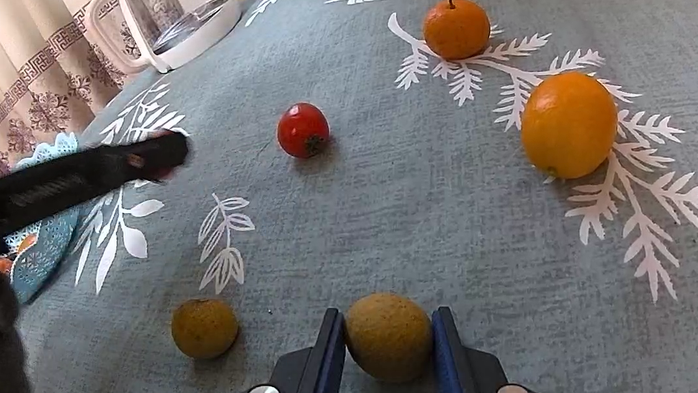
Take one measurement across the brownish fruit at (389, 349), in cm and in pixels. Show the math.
Physical span ≈ 2.7 cm
Edges: (389, 292), (389, 383)
Span in pixels = 383 - 292 = 91 px
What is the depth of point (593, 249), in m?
0.124
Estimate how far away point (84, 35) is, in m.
0.594
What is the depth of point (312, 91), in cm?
25.6
